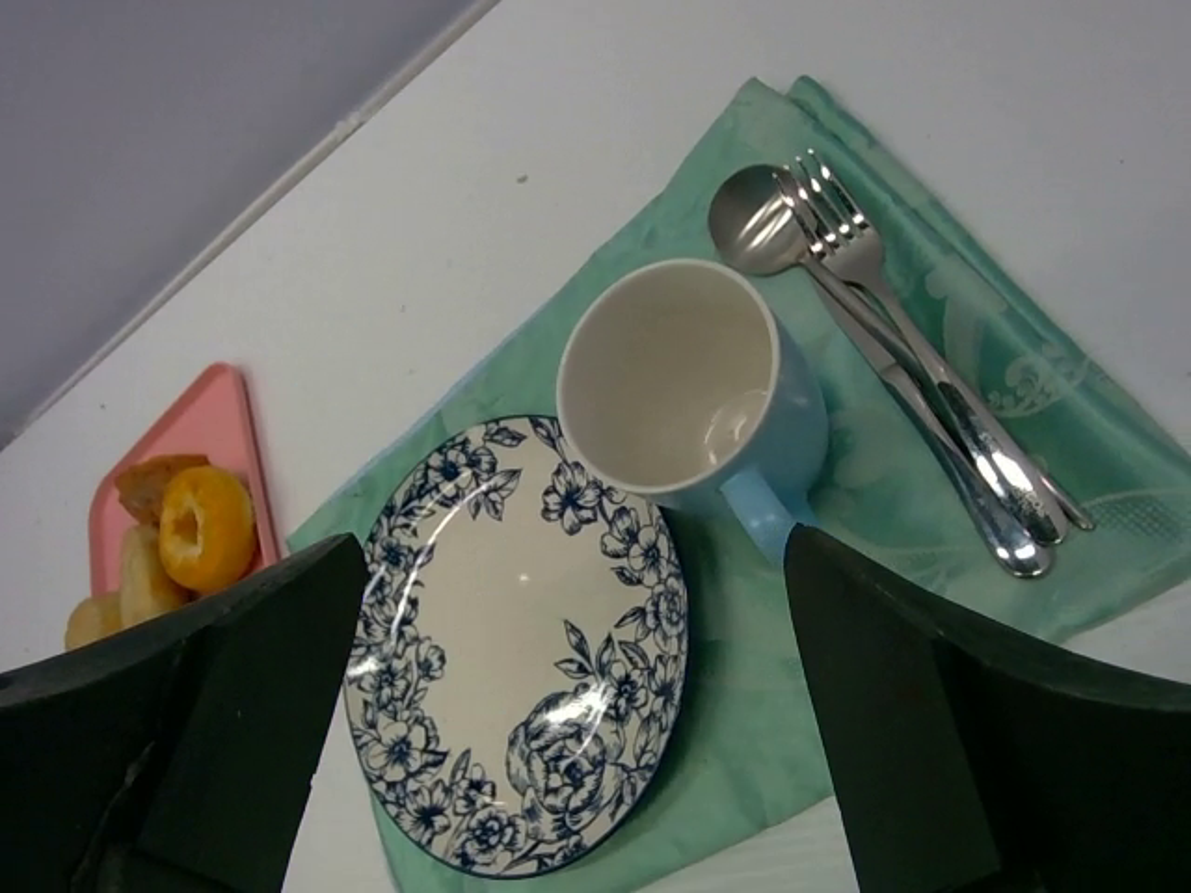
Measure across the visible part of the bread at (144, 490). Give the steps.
Physical size ≈ 5.7 cm
Edges: (128, 510), (174, 455)
Apparent size = √((174 − 128)² + (510 − 455)²) = 72 px
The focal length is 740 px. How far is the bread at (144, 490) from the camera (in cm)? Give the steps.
Distance from the camera = focal length × physical size ÷ apparent size = 740 × 5.7 ÷ 72 = 58.6 cm
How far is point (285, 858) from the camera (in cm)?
11.3
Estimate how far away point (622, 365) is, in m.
0.276
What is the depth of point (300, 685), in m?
0.117
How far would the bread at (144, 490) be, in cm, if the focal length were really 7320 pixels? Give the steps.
Distance from the camera = focal length × physical size ÷ apparent size = 7320 × 5.7 ÷ 72 = 579.5 cm
